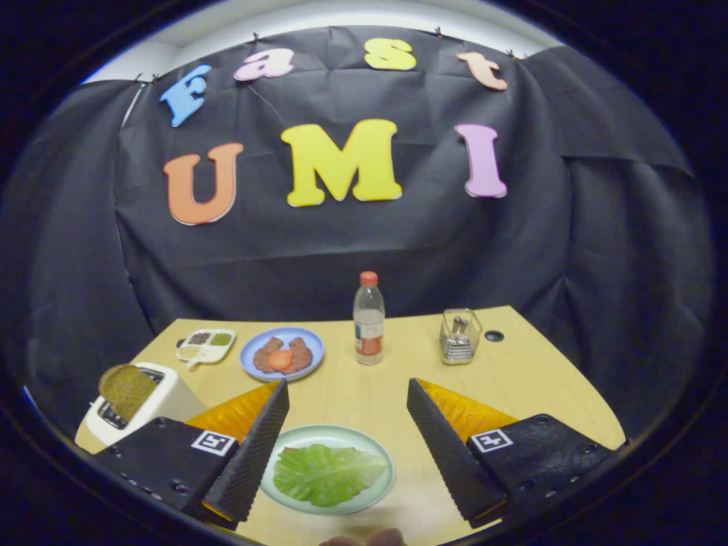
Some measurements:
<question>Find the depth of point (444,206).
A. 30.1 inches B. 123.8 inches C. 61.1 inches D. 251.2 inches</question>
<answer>A. 30.1 inches</answer>
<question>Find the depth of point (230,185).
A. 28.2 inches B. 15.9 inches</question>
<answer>A. 28.2 inches</answer>
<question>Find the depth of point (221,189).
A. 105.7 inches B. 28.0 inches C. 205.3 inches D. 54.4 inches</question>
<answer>B. 28.0 inches</answer>
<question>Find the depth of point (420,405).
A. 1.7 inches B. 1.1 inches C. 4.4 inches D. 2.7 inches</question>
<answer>C. 4.4 inches</answer>
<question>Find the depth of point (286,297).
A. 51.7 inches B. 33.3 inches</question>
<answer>B. 33.3 inches</answer>
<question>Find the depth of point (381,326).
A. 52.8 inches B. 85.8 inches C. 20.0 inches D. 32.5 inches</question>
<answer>C. 20.0 inches</answer>
